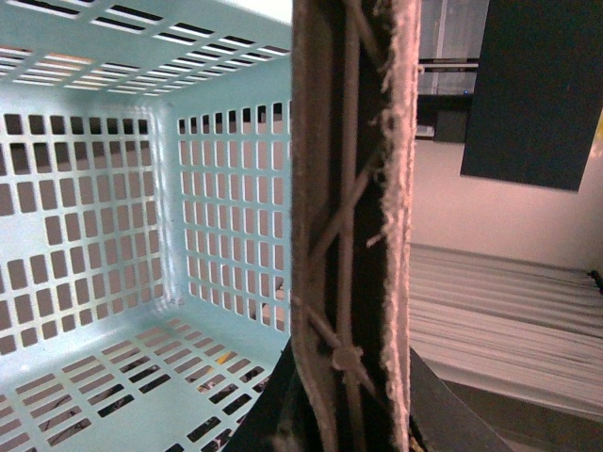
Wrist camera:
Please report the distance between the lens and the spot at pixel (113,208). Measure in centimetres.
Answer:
33.3 cm.
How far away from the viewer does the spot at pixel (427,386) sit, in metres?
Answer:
0.076 m.
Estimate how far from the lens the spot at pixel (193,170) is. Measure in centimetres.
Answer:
35.2 cm.
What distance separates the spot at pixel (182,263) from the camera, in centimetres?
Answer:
38.7 cm.
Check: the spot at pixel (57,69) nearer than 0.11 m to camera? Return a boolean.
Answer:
False
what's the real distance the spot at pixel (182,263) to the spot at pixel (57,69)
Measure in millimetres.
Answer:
206 mm.
